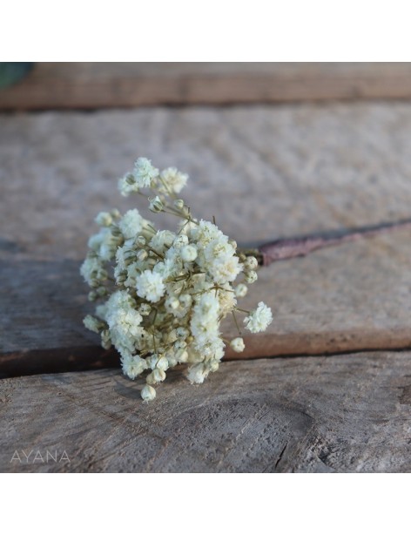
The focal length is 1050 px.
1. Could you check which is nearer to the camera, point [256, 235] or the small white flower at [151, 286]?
The small white flower at [151, 286].
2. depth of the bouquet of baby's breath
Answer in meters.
Approx. 0.214 m.
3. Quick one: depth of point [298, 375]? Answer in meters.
Approx. 0.225 m.
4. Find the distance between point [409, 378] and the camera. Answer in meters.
Approx. 0.224 m.
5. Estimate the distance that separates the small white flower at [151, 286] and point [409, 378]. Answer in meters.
Approx. 0.059 m.
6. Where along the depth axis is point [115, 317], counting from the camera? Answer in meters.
Approx. 0.214 m.
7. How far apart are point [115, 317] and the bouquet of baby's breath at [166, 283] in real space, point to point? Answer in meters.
Approx. 0.012 m.
